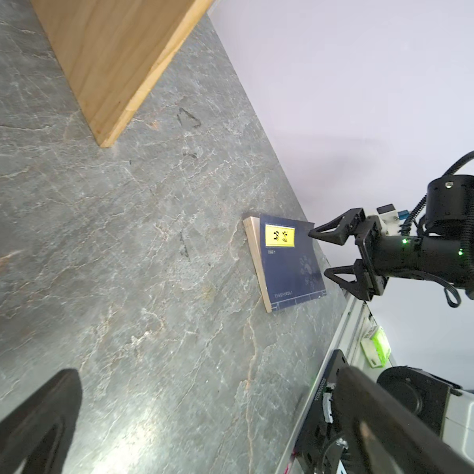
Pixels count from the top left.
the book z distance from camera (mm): 436
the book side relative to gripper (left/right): right
